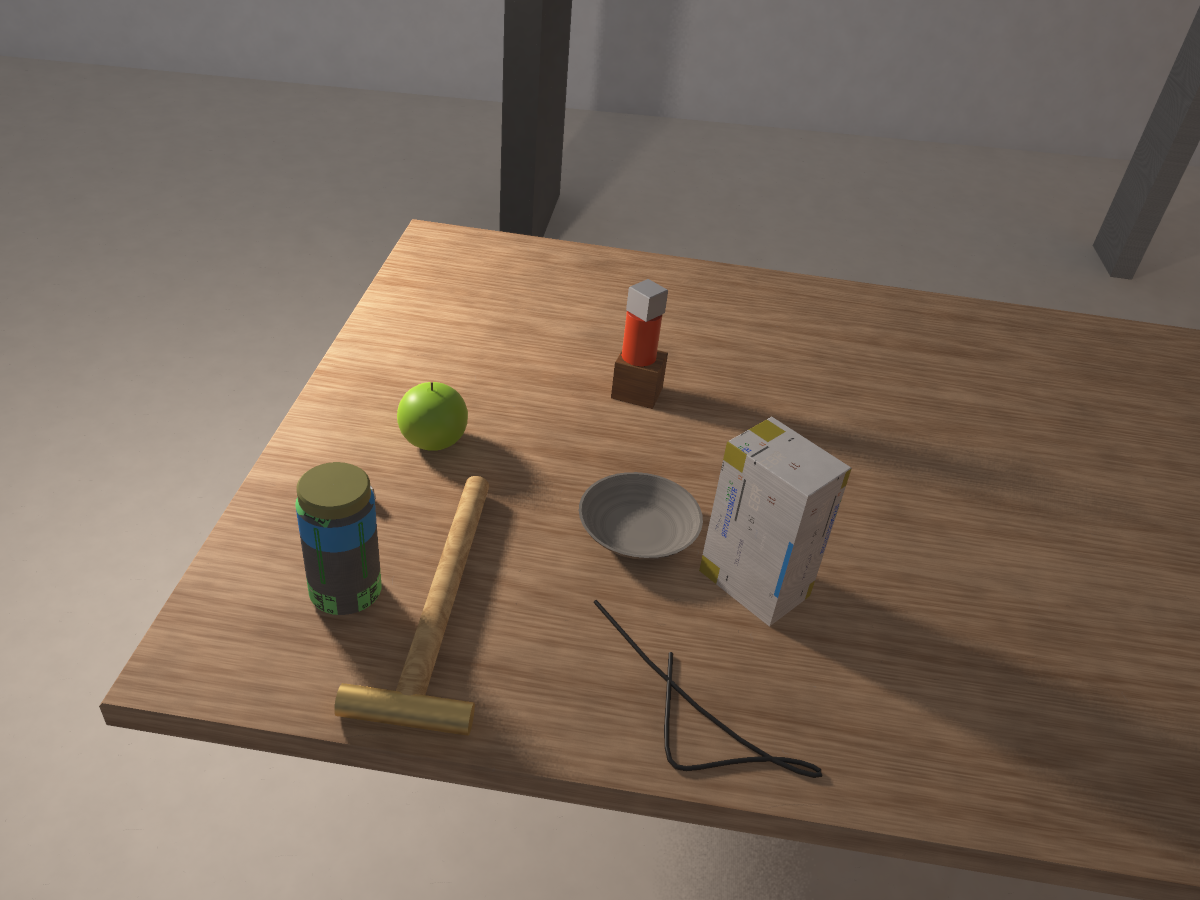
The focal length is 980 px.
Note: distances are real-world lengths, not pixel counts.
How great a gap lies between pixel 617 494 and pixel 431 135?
118.47 inches

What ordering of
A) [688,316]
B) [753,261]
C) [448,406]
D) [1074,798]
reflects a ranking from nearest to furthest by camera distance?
[1074,798]
[448,406]
[688,316]
[753,261]

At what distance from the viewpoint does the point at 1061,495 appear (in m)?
1.113

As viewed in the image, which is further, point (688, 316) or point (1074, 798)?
point (688, 316)

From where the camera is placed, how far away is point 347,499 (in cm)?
81.2

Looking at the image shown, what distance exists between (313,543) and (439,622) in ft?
0.425

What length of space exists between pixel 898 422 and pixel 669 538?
0.377m

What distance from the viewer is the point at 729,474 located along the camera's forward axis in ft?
2.889

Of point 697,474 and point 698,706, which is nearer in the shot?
point 698,706

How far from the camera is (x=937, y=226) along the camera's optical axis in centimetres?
345.6

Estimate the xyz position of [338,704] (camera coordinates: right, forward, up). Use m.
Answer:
(-0.212, 0.790, -0.206)

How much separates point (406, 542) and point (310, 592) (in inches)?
4.58

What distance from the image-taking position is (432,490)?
3.376ft

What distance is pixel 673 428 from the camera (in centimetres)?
114.8

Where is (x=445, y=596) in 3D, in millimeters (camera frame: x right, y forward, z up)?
(-140, 885, -133)

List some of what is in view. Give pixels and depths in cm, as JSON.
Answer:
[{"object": "cylinder", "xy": [641, 340], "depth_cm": 112.2}, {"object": "box", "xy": [772, 518], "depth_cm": 86.0}]

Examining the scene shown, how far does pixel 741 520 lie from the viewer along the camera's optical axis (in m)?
0.893

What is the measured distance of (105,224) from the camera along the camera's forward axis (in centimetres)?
295.7
